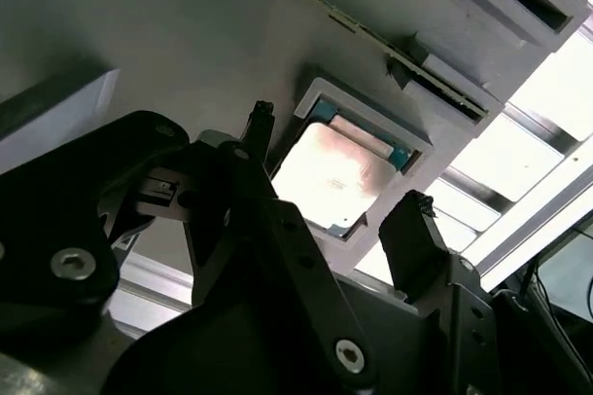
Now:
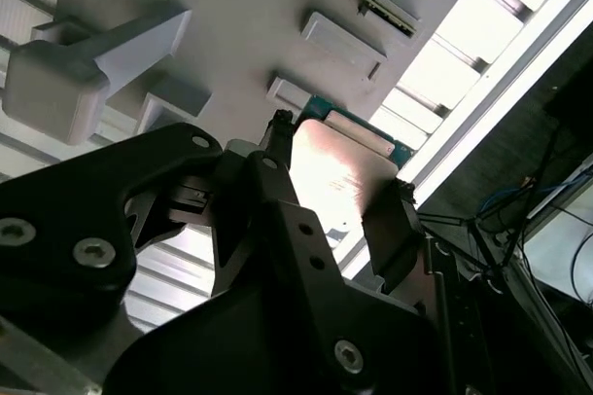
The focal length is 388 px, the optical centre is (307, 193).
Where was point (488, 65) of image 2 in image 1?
[576, 144]
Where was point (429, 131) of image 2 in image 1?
[481, 231]
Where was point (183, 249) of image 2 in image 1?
hidden
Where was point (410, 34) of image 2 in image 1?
[477, 118]
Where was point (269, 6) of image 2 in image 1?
[243, 64]
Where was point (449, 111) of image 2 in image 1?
[513, 205]
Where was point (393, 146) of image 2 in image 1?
moved
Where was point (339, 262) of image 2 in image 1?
hidden
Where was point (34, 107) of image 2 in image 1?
out of view
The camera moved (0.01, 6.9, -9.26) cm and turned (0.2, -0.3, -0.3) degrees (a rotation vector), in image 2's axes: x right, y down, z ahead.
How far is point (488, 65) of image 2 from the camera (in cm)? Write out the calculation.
Match in image 1: (576, 144)
Lens distortion: small
With the camera's turn undone = (576, 144) rotated by (-0.2, 0.3, 0.3) degrees = (579, 147)
Shift in x = 579 - 488 = 91 px
Pixels from centre = 579 - 307 = 272 px
Depth = (focal length * move right - pixels from centre * move ahead) / shift = (388 * 0.01 - 272 * (-9.26)) / 91 = (3.88 - (-2518.72)) / 91 = 2522.6 / 91 = 27.7 cm
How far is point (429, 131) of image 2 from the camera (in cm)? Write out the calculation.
Match in image 1: (481, 231)
Lens distortion: small
With the camera's turn undone = (481, 231) rotated by (-0.2, 0.3, 0.3) degrees = (483, 233)
Shift in y = 233 - 131 = 102 px
Pixels from centre = 233 - 193 = 40 px
Depth = (focal length * move down - pixels from centre * move ahead) / shift = (388 * 6.9 - 40 * (-9.26)) / 102 = (2677.2 - (-370.4)) / 102 = 3047.6 / 102 = 29.9 cm
